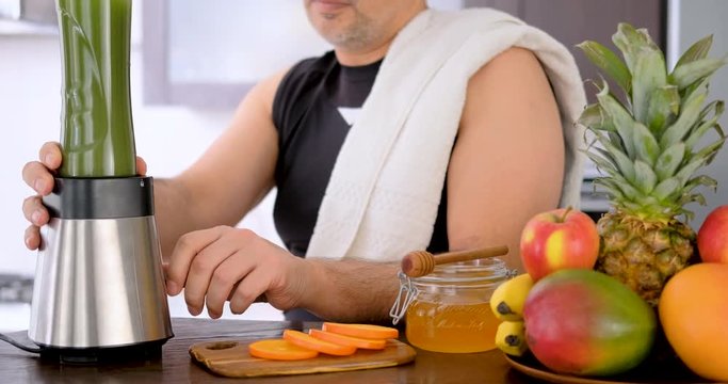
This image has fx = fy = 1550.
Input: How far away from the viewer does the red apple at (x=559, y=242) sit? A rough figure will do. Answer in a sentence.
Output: The red apple at (x=559, y=242) has a depth from the camera of 1.5 meters.
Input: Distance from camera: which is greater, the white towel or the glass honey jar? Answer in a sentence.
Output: In this photo, of the white towel and the glass honey jar, the more distant one is the white towel.
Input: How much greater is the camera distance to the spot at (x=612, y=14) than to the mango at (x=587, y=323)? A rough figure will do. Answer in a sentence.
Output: Along the optical axis, the spot at (x=612, y=14) is offset behind the mango at (x=587, y=323) by 1.6 meters.
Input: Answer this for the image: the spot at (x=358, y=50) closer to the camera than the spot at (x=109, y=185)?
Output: No.
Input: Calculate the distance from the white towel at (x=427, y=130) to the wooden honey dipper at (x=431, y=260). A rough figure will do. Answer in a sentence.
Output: The white towel at (x=427, y=130) and the wooden honey dipper at (x=431, y=260) are 0.7 meters apart.
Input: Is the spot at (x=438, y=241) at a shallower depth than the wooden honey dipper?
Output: No.
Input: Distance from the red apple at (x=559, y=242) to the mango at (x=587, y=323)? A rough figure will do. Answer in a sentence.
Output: The distance from the mango at (x=587, y=323) to the red apple at (x=559, y=242) is 0.1 meters.
